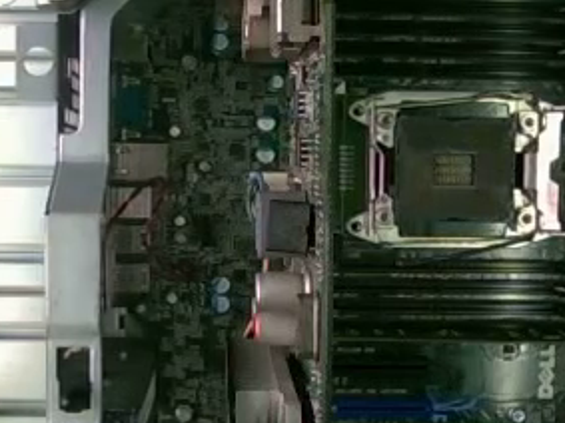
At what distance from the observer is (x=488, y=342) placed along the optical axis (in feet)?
1.28

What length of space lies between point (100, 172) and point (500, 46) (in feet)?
0.74

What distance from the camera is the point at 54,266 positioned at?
227 millimetres

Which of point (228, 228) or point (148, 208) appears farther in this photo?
point (228, 228)

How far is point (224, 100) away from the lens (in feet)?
1.24

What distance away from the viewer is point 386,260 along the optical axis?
385 mm

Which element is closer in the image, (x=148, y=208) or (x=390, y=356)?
(x=148, y=208)

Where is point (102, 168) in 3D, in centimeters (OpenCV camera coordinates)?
(-5.6, -1.3, 24.1)

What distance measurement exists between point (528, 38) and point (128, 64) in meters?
0.19

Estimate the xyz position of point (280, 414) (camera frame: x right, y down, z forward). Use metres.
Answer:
(0.000, 0.033, 0.127)

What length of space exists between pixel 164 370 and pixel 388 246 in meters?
0.12

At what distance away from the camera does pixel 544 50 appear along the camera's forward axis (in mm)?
385

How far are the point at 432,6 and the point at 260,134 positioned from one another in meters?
0.10

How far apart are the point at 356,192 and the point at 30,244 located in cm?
16.5

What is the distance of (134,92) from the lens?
0.37 m

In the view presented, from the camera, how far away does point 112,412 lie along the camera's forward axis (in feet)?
0.88

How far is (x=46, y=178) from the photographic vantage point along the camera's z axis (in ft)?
1.29

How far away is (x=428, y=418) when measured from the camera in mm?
386

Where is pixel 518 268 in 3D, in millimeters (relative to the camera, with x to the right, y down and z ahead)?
(114, 28, 389)

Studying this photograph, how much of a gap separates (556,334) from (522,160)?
8.5 cm

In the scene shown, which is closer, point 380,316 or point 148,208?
point 148,208
